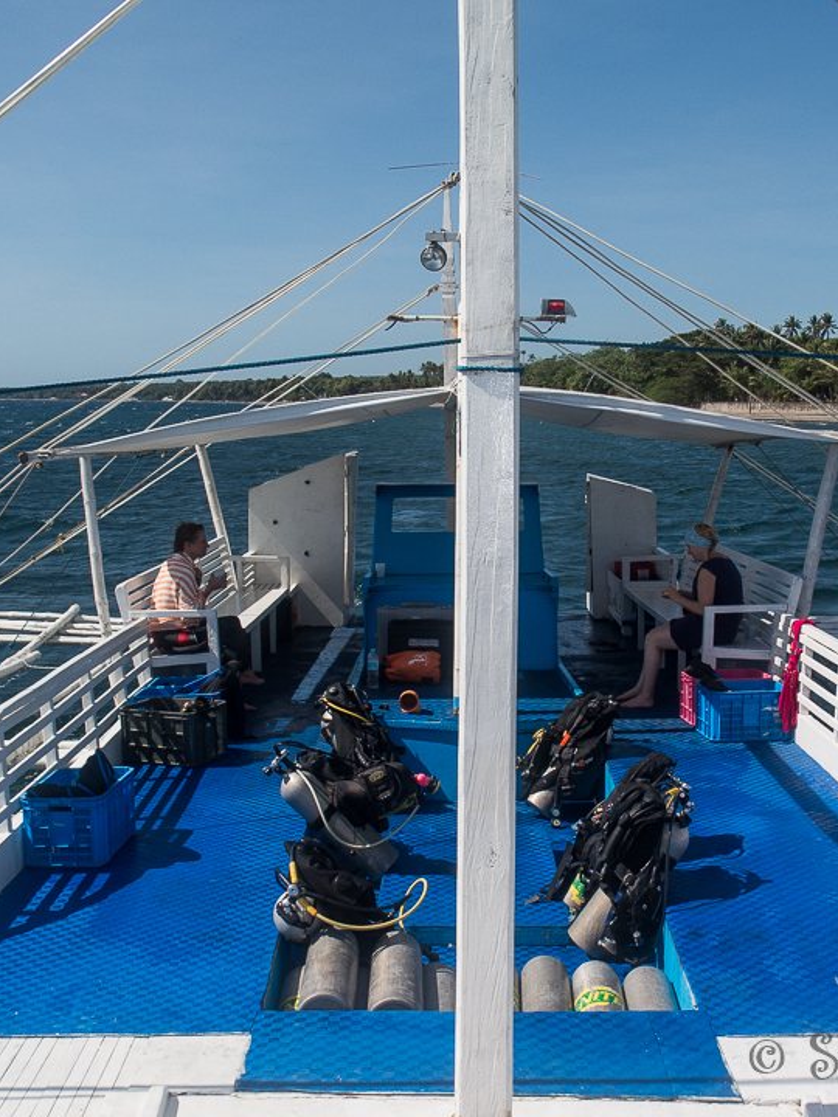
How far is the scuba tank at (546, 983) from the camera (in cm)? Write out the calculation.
Opposite edges: (546, 955), (547, 1011)
Actual size ≈ 26.8 cm
Size in pixels = √((547 − 546)² + (1011 − 955)²) = 56 px
Focal length ≈ 930 px
Depth = focal length × actual size ÷ size in pixels = 930 × 26.8 ÷ 56 = 445.1 cm
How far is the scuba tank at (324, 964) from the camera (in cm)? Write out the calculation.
Opposite edges: (328, 928), (328, 1009)
Actual size ≈ 37.5 cm
Size in pixels = 1009 − 928 = 81 px
Depth = focal length × actual size ÷ size in pixels = 930 × 37.5 ÷ 81 = 430.6 cm
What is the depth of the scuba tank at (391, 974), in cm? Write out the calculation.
Opposite edges: (395, 930), (395, 1009)
Actual size ≈ 37.3 cm
Size in pixels = 1009 − 930 = 79 px
Depth = focal length × actual size ÷ size in pixels = 930 × 37.3 ÷ 79 = 439.1 cm
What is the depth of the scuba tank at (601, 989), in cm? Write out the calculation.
Opposite edges: (571, 986), (622, 986)
Actual size ≈ 24.2 cm
Size in pixels = 622 − 571 = 51 px
Depth = focal length × actual size ÷ size in pixels = 930 × 24.2 ÷ 51 = 441.3 cm
